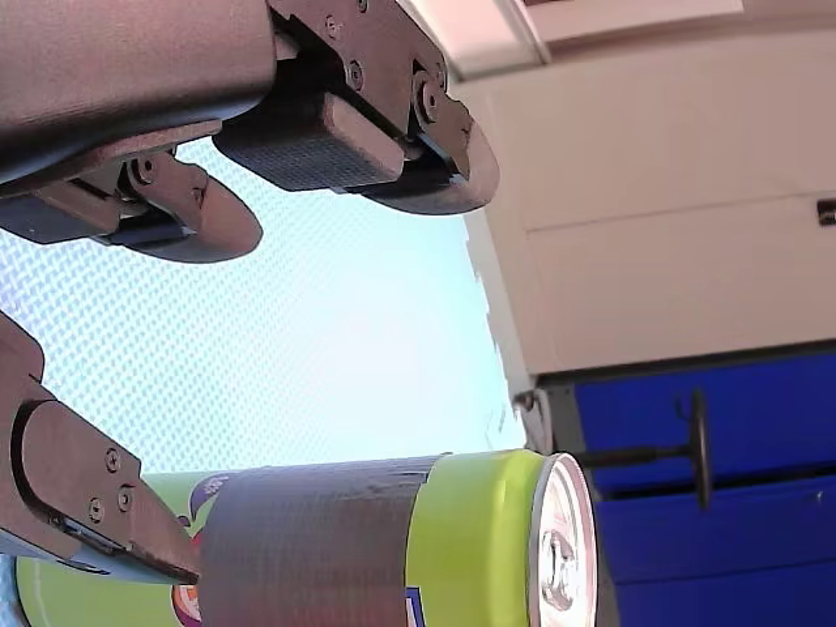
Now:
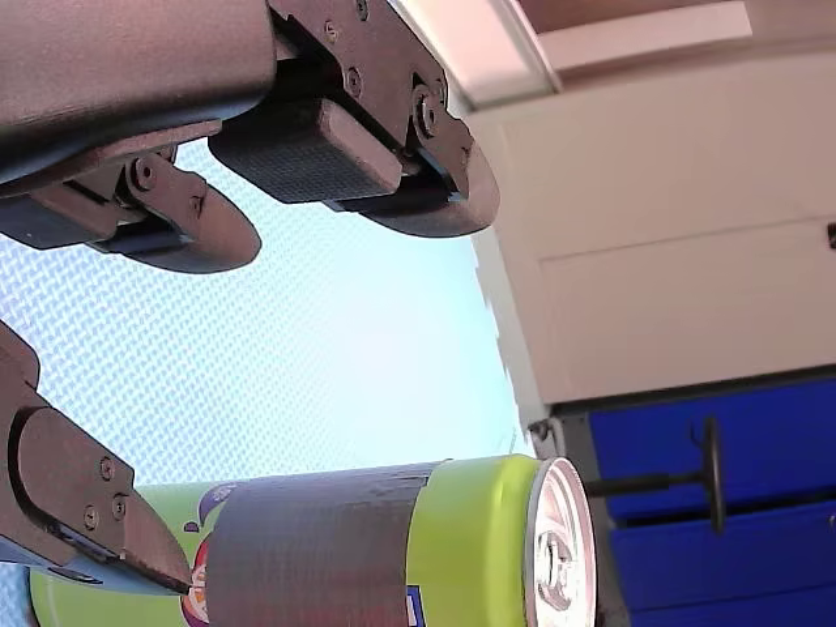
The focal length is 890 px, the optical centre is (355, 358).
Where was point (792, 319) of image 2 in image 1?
[781, 294]
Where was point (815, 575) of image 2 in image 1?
[803, 552]
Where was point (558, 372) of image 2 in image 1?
[545, 343]
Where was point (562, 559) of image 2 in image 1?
[564, 558]
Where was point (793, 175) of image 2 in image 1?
[783, 151]
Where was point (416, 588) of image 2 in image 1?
[415, 590]
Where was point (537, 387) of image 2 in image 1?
[523, 357]
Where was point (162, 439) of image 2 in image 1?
[152, 424]
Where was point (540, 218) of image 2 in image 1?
[528, 189]
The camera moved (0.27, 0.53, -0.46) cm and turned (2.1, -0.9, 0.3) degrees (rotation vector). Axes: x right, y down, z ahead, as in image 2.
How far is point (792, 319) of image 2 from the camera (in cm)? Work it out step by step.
Match in image 1: (781, 294)
Lens distortion: too large to triangulate
Depth ≈ 222.4 cm
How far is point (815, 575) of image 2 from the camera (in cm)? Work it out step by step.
Match in image 1: (803, 552)
Lens distortion: too large to triangulate
Depth ≈ 253.9 cm
